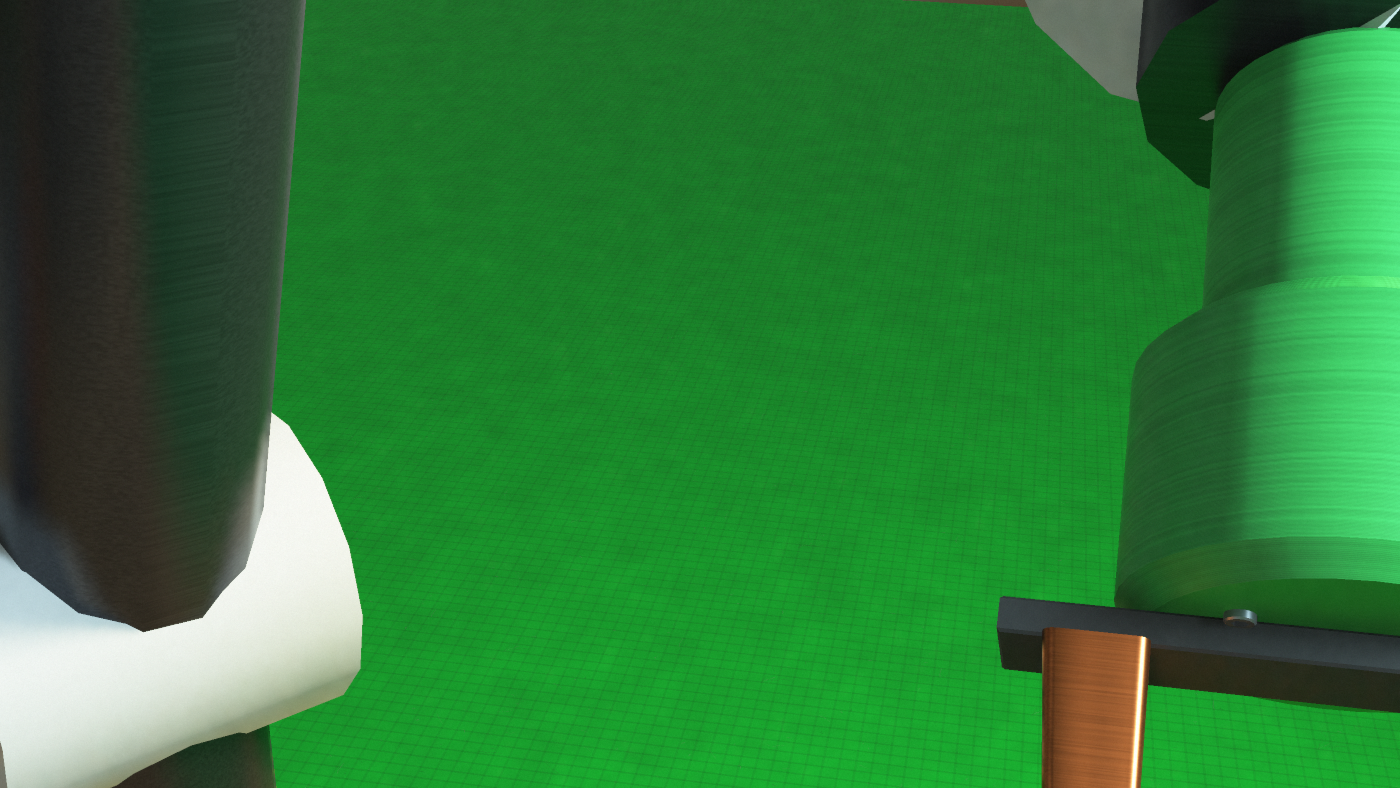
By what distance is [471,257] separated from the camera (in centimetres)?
300.4

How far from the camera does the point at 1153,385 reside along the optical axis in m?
0.28

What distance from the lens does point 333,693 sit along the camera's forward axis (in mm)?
570

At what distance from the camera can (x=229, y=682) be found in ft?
1.73

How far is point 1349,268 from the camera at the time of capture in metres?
0.28

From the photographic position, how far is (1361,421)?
10.03 inches

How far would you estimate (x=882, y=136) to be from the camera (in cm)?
364.0

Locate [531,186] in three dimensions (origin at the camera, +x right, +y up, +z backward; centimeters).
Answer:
(-31.9, 39.3, -333.6)

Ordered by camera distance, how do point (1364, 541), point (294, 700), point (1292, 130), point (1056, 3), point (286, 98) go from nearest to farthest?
point (1364, 541) < point (1292, 130) < point (1056, 3) < point (286, 98) < point (294, 700)

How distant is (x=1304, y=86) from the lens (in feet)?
0.97

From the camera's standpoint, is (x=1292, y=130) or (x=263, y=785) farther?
(x=263, y=785)

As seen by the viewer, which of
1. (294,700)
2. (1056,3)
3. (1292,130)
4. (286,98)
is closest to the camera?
(1292,130)

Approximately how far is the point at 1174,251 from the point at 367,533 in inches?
62.34

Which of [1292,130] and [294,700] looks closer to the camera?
[1292,130]

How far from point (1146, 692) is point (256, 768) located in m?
0.38

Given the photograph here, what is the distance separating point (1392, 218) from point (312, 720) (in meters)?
1.67

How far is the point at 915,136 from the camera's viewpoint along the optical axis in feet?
11.95

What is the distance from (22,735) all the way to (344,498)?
1.78 m

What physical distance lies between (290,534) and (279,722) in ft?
4.45

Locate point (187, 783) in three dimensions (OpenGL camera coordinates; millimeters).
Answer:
(-158, -120, -543)

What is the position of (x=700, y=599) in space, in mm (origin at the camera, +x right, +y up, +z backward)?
(1, -238, -2041)

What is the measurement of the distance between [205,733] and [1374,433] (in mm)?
387

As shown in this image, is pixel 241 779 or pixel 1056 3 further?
pixel 241 779
